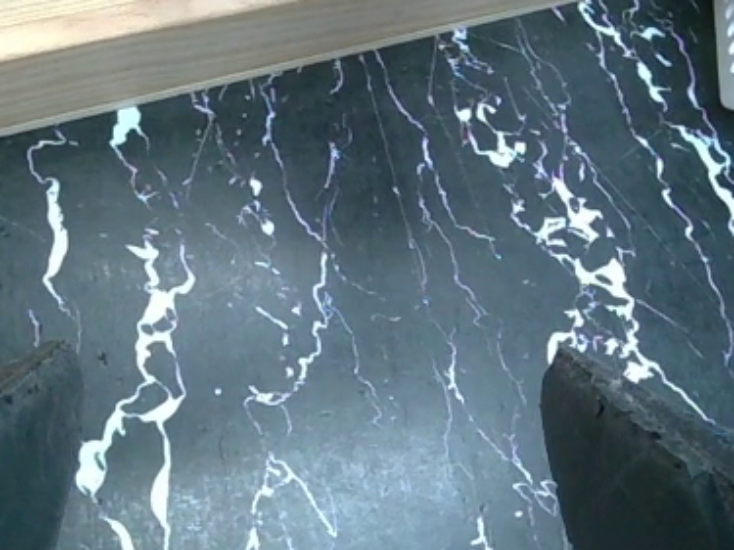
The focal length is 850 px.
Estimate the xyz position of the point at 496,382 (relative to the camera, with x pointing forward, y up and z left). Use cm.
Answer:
(38.6, -4.8, -5.8)

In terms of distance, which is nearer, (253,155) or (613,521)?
(613,521)

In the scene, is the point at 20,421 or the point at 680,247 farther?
the point at 680,247

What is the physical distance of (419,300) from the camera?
0.394 metres

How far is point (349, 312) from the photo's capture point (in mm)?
381

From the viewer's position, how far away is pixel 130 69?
0.373 metres

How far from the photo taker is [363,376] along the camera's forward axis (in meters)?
0.369

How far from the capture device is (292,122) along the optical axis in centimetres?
41.7

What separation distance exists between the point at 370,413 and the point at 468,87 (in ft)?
0.640

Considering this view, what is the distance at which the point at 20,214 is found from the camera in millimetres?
356

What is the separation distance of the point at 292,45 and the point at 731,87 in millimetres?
257

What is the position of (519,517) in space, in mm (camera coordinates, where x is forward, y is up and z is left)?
(362, -102, -64)

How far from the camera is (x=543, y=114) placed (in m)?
0.466

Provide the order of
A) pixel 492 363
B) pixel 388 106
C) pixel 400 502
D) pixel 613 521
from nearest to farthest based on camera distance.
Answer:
pixel 613 521 → pixel 400 502 → pixel 492 363 → pixel 388 106

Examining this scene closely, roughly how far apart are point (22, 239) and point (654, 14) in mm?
397

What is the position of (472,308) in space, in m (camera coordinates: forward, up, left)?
(0.400, -0.015, -0.049)

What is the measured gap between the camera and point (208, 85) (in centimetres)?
41.0

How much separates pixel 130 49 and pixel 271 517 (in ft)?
0.676

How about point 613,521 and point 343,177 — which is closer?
point 613,521

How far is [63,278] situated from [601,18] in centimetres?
35.2

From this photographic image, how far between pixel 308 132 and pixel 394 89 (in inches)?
2.27

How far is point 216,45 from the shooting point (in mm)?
388

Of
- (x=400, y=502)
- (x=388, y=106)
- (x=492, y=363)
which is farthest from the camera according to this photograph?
(x=388, y=106)
